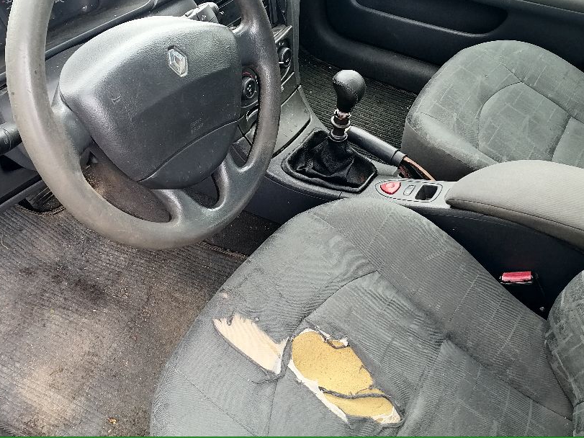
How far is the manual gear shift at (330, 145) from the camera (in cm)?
94.9
